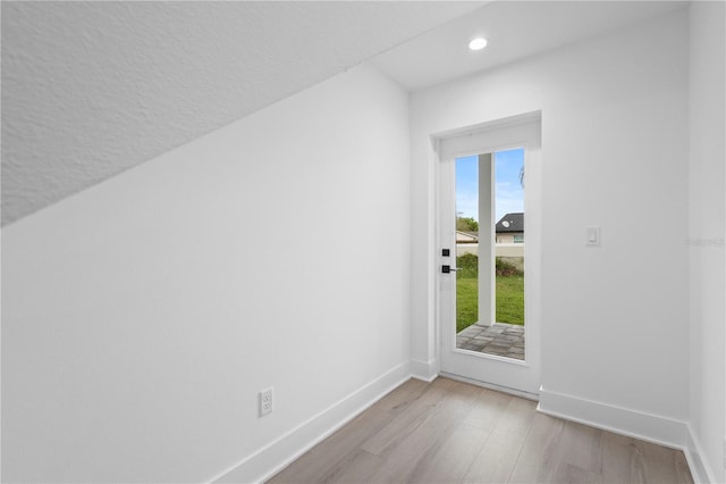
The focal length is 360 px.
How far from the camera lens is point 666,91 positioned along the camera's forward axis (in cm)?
199

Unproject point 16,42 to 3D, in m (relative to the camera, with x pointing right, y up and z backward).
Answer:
(-0.31, 0.18, -0.32)

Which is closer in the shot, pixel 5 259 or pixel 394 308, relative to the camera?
pixel 5 259

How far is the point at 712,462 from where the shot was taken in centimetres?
153

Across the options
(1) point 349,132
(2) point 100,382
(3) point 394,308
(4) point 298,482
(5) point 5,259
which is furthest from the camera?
(3) point 394,308

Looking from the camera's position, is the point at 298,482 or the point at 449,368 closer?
the point at 298,482

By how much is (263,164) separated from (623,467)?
2341mm

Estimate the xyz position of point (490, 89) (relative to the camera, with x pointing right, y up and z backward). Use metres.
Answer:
(0.92, 1.10, -2.58)

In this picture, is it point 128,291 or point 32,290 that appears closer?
point 32,290

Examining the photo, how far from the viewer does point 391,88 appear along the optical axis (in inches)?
110

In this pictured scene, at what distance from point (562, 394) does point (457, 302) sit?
960 mm

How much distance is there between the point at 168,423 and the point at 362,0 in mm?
1550

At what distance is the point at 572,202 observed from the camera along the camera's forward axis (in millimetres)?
2262

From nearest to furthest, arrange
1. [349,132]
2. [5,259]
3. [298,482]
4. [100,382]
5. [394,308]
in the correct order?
[5,259], [100,382], [298,482], [349,132], [394,308]

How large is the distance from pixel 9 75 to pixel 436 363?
3.01 metres

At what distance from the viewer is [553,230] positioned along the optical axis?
7.64 feet

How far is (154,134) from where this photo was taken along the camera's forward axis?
44cm

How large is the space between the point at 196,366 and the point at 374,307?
1.33m

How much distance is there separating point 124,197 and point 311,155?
3.29 feet

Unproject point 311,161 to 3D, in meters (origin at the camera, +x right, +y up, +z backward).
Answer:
(-0.29, 0.45, -2.03)

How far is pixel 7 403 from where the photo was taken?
1.01 meters

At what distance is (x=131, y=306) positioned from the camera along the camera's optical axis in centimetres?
128

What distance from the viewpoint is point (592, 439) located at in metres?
2.03
